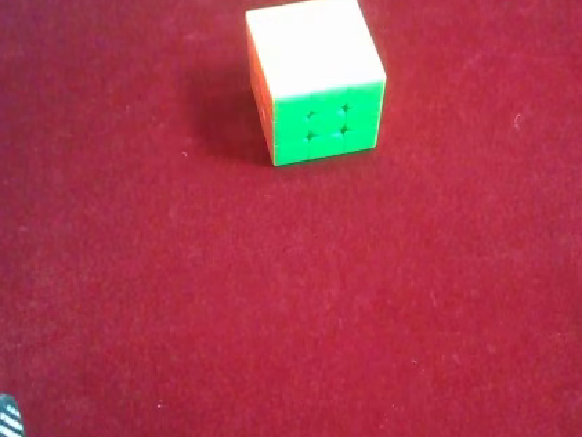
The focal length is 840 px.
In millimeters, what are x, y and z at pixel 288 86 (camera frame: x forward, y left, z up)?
(392, 1, 61)

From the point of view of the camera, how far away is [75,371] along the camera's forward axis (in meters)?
0.378

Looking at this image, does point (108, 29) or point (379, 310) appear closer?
point (379, 310)

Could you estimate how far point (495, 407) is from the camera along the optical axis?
1.212ft

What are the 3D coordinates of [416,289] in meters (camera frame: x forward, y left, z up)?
(0.400, -0.060, -0.034)

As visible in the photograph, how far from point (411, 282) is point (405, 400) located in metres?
0.060

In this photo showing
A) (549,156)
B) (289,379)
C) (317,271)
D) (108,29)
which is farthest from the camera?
(108,29)

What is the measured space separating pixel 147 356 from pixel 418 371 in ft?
0.400

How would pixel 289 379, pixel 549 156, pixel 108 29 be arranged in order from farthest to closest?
pixel 108 29 → pixel 549 156 → pixel 289 379

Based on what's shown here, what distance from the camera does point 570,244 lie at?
415 mm

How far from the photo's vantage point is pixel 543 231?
41.9 centimetres

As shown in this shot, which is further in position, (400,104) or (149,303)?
(400,104)

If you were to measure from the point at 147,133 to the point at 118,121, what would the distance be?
0.057 feet

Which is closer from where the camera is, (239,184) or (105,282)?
(105,282)

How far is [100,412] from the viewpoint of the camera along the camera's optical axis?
1.207ft

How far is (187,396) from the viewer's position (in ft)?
1.220

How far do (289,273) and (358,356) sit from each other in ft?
0.176

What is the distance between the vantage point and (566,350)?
0.384m

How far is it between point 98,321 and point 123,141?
0.102 m

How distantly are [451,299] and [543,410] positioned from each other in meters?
0.066

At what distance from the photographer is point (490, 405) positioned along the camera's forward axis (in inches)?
14.55

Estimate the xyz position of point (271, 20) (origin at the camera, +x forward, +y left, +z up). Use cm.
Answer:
(41.4, 0.9, 9.6)

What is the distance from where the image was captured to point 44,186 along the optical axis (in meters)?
0.430
